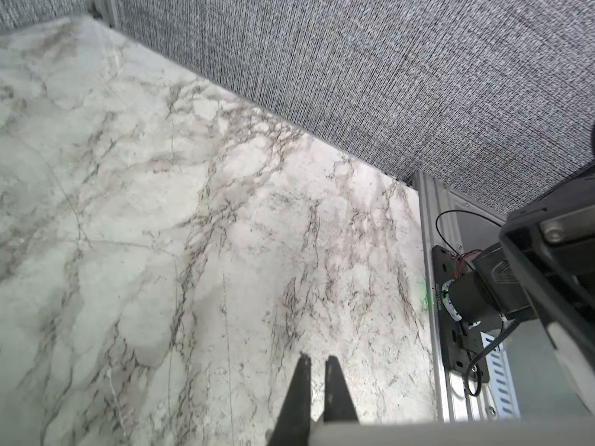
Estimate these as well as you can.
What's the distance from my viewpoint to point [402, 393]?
282 mm
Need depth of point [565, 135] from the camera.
454 mm
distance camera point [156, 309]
249 mm
